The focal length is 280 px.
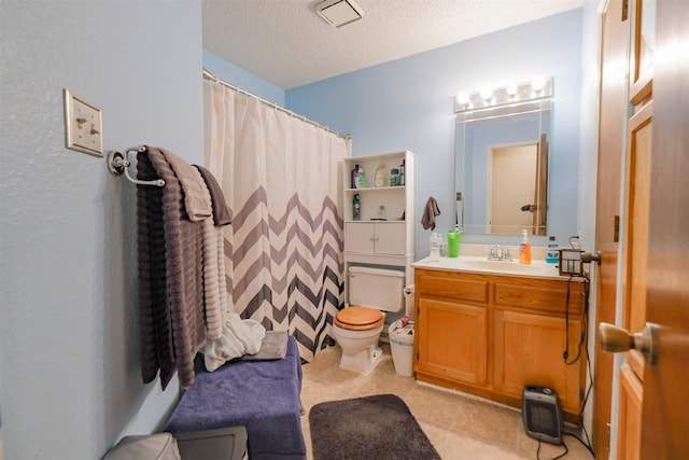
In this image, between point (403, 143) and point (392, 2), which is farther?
point (403, 143)

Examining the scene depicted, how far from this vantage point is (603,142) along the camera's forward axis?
4.36 ft

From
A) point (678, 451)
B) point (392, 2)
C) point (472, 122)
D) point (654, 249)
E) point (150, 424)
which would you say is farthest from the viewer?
point (472, 122)

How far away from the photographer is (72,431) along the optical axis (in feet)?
1.98

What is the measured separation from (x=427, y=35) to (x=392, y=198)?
1290 mm

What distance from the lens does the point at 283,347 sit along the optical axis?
1369mm

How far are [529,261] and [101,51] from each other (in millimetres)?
2318

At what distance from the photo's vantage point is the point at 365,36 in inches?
86.4

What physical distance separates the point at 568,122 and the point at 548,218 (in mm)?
659

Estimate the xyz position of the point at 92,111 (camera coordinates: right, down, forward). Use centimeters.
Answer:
(-60, -28, 67)

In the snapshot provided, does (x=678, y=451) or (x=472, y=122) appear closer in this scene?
(x=678, y=451)

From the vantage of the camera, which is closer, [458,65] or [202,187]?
[202,187]

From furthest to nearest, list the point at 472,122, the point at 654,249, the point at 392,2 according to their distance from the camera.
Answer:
the point at 472,122, the point at 392,2, the point at 654,249

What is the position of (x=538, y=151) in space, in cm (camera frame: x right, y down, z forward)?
(139, -56, 203)

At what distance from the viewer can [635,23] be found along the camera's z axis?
938mm

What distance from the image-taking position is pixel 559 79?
1.96 m

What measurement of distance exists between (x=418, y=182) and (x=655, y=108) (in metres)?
2.02

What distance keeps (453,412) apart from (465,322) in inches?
21.0

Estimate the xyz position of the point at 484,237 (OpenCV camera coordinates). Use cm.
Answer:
(111, 6, 224)

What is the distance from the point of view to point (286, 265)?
223cm

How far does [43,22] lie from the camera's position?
550mm

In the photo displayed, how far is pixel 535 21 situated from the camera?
200cm

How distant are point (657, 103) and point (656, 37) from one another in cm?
11
